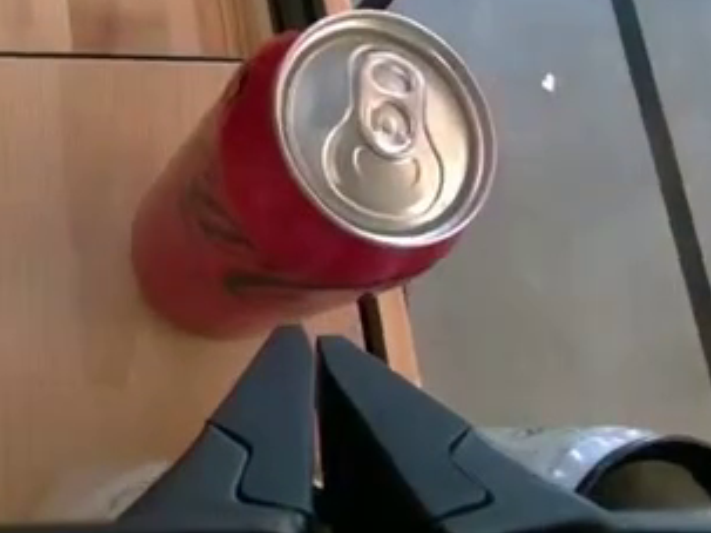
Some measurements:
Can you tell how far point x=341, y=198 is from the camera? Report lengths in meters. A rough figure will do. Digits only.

0.16

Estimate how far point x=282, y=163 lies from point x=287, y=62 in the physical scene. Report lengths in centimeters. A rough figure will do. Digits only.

2

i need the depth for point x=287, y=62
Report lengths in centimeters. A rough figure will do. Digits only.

16

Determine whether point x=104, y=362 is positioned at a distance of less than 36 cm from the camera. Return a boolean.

True

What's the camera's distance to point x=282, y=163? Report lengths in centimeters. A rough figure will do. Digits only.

15

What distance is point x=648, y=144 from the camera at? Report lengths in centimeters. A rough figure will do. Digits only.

177

